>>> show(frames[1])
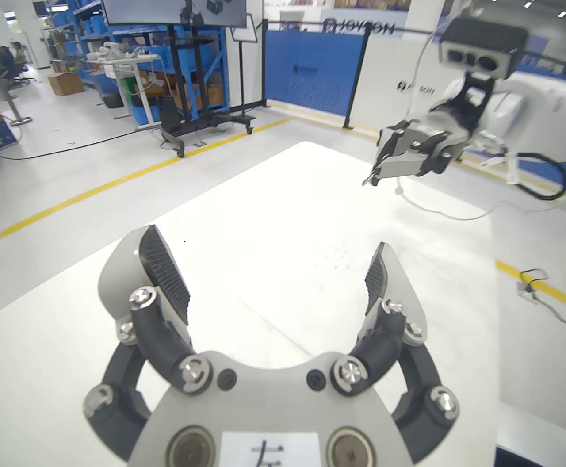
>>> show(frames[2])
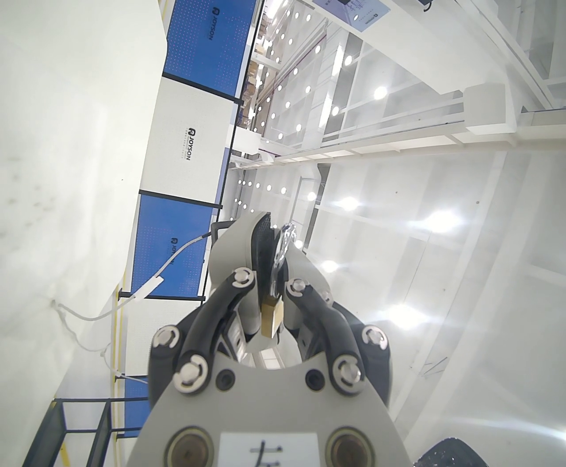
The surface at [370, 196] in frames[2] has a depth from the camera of 8.22 m.
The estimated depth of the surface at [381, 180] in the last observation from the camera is 7.89 m.
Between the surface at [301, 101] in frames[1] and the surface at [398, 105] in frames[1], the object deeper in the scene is the surface at [301, 101] in frames[1].
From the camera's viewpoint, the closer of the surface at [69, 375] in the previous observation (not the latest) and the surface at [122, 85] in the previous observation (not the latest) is the surface at [69, 375] in the previous observation (not the latest).
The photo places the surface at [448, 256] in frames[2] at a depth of 5.78 m.
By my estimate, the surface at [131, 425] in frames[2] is 3.53 m from the camera.
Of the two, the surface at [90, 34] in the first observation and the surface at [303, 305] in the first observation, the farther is the surface at [90, 34] in the first observation.
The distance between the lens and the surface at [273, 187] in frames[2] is 13.28 m.
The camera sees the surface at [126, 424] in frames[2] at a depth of 3.50 m.
